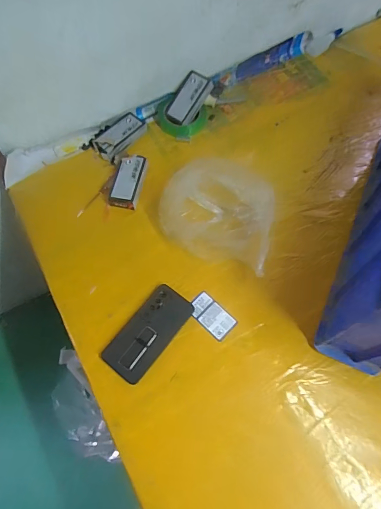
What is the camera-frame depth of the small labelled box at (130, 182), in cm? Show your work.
Edge pixels: (135, 155), (120, 207)
Real span parallel to the image plane ≈ 10.8 cm
Apparent span = sqrt((135 - 120)^2 + (207 - 155)^2) = 54 px
Focal length ≈ 360 px
Depth = focal length * real span / apparent span = 360 * 10.8 / 54 = 72.0 cm
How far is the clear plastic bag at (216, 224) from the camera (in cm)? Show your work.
Edge pixels: (162, 191), (272, 228)
Real span parallel to the image plane ≈ 20.1 cm
Apparent span = sqrt((272 - 162)^2 + (228 - 191)^2) = 116 px
Depth = focal length * real span / apparent span = 360 * 20.1 / 116 = 62.4 cm
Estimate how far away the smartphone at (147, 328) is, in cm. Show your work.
Edge pixels: (180, 295), (116, 372)
Real span parallel to the image plane ≈ 17.0 cm
Apparent span = sqrt((180 - 116)^2 + (372 - 295)^2) = 100 px
Depth = focal length * real span / apparent span = 360 * 17.0 / 100 = 61.2 cm
